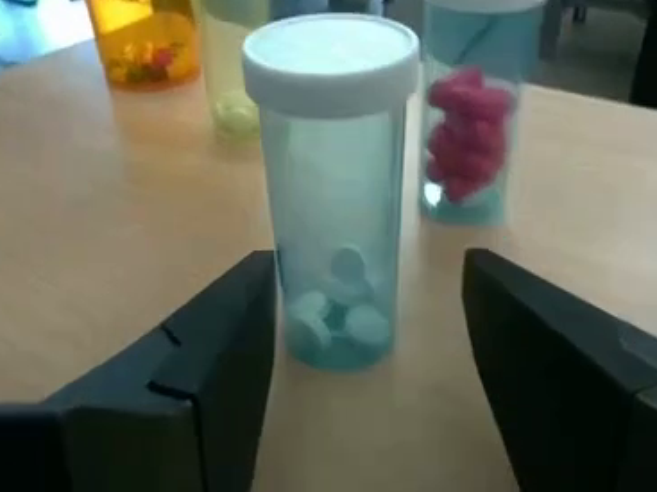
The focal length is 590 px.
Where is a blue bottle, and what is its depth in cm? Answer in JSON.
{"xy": [328, 61], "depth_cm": 8.0}
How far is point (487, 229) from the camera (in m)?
0.148
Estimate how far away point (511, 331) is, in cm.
8.9
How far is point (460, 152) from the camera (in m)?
0.138
